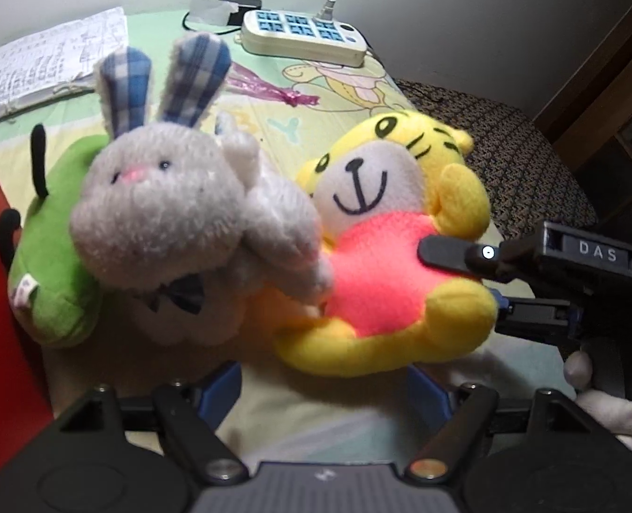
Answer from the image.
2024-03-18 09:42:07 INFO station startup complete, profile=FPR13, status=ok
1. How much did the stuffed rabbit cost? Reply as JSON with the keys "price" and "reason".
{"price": null, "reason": "The photo does not show what the rabbit cost, so I can't tell."}
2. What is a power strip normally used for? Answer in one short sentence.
It is used to plug several electrical devices into one power source.
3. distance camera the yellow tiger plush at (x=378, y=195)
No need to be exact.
Estimated at 19cm.
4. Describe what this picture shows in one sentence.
Several stuffed toys sit together on a patterned cloth surface, with black gripper parts at the bottom and right and a power strip and papers behind them.
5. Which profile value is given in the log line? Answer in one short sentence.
The profile value is FPR13.
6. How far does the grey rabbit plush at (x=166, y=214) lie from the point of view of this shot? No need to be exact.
About 12cm from the camera.
